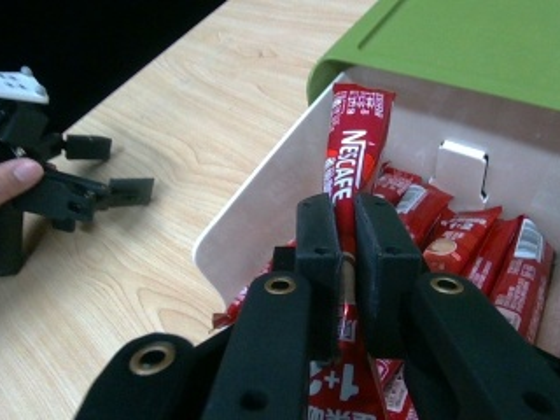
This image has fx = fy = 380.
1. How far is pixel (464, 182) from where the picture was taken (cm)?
21.0
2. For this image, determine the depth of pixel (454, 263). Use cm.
17.6
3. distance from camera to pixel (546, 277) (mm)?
175
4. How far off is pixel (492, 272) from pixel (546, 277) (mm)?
25
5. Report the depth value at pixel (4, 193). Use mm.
271
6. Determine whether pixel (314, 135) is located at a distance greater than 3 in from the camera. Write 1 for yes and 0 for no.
1
